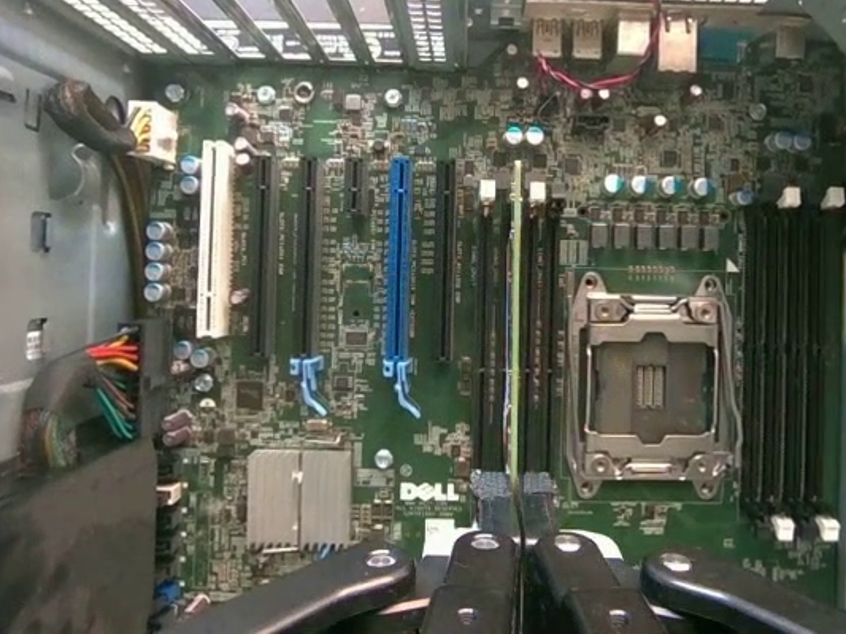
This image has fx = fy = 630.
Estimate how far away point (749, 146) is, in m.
0.292
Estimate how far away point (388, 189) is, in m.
0.286
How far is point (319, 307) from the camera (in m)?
0.285
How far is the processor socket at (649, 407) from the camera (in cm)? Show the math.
Actual span ~ 8.3 cm
Edges: (649, 478), (651, 295)
Span in the image = sqrt((651 - 649)**2 + (478 - 295)**2) = 183 px
Depth = focal length * actual span / span in the image = 630 * 8.3 / 183 = 28.6 cm
